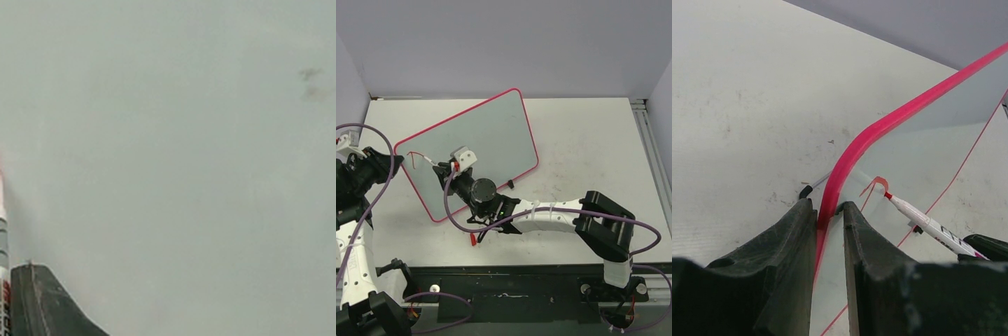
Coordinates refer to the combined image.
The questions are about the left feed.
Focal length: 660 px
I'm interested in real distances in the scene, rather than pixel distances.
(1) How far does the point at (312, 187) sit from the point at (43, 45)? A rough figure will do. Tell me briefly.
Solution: Close to 3 in.
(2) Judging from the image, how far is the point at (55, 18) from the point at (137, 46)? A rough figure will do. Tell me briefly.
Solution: approx 1 in
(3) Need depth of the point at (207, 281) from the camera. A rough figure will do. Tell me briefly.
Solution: Roughly 8 in.
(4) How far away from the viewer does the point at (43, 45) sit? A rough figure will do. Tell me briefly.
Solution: It's 8 in away.
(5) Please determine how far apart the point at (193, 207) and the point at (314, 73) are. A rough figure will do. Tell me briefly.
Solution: I get 2 in.
